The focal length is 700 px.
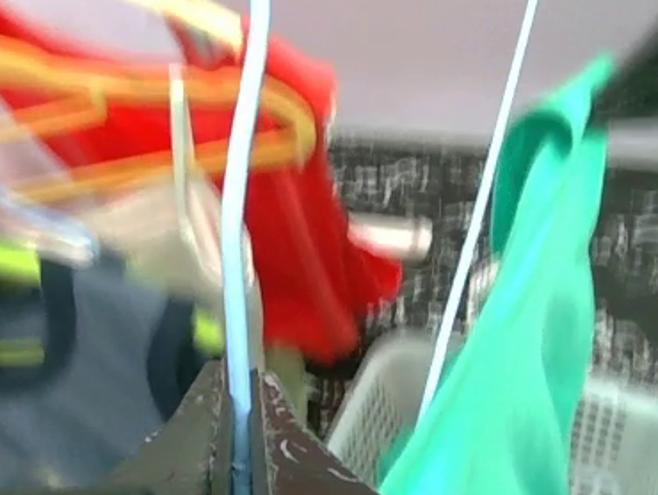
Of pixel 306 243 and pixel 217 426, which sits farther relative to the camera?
pixel 306 243

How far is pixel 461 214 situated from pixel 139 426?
0.548 m

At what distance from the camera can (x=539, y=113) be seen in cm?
40.2

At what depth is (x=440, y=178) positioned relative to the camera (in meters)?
0.909

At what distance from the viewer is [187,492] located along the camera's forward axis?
76 mm

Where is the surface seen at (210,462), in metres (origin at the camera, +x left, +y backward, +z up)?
(0.016, -0.089, -0.028)

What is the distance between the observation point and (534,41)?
844mm

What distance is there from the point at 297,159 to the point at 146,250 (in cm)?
15.8

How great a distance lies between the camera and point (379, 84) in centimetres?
97.2

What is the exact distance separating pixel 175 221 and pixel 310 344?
25.0 centimetres

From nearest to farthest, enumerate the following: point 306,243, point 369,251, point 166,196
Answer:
point 166,196 → point 306,243 → point 369,251

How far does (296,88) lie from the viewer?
0.456 metres

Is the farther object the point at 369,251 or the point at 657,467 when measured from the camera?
the point at 369,251

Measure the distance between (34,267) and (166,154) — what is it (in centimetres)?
31.9

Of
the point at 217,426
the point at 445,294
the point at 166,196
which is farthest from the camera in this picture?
the point at 445,294

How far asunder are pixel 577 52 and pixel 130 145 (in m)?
0.522

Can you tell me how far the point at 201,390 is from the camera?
0.119m

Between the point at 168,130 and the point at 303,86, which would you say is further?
the point at 168,130

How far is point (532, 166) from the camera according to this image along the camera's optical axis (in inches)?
15.80

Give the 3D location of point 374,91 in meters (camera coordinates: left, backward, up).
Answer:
(-0.060, -0.986, 0.214)

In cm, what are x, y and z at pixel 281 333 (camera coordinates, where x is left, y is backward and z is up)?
(5.1, -73.9, -9.3)

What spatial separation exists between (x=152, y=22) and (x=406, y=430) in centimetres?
65.2

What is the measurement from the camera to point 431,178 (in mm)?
912
